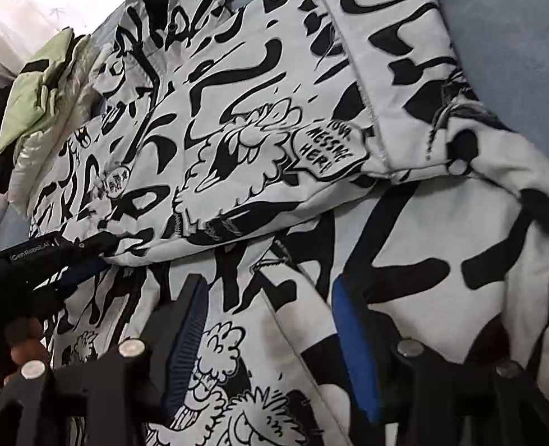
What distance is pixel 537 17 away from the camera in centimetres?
13.9

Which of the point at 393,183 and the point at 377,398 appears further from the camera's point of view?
the point at 393,183

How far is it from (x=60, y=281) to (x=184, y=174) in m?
0.14

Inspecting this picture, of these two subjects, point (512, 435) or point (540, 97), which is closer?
point (512, 435)

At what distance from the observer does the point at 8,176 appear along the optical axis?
19.84 inches

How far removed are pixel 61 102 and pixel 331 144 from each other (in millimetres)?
500

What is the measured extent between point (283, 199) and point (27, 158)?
1.721 ft

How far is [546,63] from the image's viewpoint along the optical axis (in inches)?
5.11

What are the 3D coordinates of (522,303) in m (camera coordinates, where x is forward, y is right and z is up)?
(0.092, 0.083, -0.029)

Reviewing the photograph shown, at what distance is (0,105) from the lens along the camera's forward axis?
106.8cm

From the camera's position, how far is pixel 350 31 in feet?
0.71

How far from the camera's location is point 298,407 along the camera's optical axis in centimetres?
12.2

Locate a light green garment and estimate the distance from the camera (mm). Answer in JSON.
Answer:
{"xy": [37, 99], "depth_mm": 439}

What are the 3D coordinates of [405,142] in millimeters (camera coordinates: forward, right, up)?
(155, 64, 38)

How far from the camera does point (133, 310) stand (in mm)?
242

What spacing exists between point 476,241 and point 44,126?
576mm

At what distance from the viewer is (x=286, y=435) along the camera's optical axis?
117mm

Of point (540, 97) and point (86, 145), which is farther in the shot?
point (86, 145)
